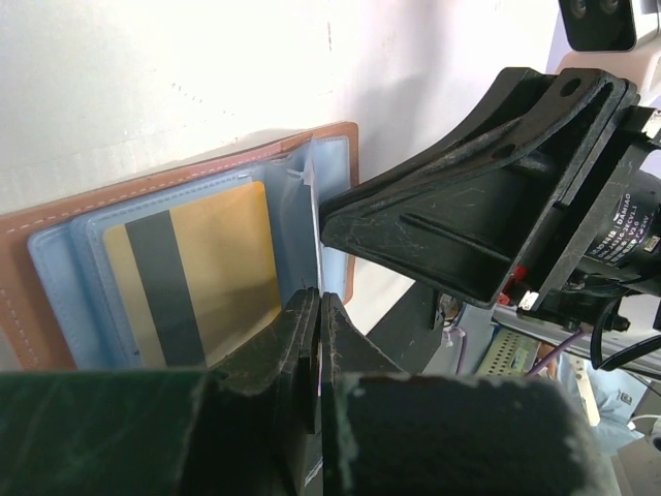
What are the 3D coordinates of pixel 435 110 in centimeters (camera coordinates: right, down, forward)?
(7.1, -9.5, 27.9)

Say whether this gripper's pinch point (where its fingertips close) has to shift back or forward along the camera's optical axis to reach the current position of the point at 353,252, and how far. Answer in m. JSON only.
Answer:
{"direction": "forward", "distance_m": 0.027}

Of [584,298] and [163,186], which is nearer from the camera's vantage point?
[163,186]

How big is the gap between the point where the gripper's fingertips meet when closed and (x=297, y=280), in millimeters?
21

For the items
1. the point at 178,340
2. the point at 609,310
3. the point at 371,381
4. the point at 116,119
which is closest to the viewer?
the point at 371,381

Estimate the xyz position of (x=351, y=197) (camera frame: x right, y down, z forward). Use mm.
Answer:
(8, -23, 185)

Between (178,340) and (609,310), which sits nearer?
(178,340)

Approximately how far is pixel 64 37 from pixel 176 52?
1.17 inches

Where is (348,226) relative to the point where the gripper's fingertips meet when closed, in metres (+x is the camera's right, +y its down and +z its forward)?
(0.011, -0.025, 0.022)

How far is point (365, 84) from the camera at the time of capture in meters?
0.201

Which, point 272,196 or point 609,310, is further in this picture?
point 609,310

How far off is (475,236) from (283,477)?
0.422 feet

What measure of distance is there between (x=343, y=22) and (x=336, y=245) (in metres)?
0.097

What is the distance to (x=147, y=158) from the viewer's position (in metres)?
0.121

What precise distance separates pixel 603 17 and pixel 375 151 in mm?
116

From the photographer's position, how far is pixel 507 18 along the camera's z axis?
35.4 centimetres

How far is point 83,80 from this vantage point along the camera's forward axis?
10.1 centimetres

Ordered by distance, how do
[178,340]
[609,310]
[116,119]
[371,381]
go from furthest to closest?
[609,310], [178,340], [116,119], [371,381]

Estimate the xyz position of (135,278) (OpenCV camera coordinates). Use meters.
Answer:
(-0.060, 0.009, 0.123)

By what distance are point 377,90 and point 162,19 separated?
12.3cm

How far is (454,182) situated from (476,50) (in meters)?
0.208

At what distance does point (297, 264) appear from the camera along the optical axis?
0.540 ft

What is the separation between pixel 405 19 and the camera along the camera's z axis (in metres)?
0.215

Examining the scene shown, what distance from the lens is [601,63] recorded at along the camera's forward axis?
0.587 ft

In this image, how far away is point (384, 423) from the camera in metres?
0.031

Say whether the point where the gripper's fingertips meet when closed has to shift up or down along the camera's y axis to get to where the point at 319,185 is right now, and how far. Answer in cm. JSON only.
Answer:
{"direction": "up", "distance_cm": 4.5}

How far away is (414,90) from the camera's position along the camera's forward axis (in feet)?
0.805
